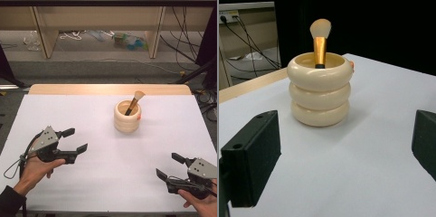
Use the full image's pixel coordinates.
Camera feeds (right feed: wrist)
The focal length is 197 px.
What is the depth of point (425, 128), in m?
0.09
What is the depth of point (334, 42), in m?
1.26
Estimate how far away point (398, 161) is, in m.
0.27
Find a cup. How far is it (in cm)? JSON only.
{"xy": [318, 90], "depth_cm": 28.7}
